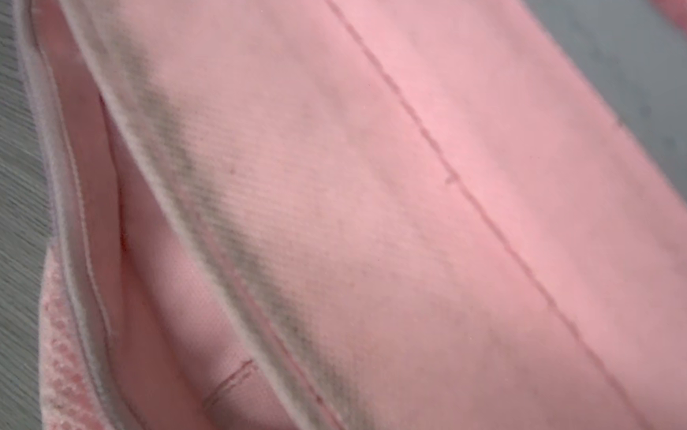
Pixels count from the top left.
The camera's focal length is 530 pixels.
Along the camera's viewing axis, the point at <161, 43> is 79 millimeters out.
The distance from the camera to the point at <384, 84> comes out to 67 millimeters.
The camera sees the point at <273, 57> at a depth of 74 millimeters.
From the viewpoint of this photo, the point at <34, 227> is 236 millimeters away.
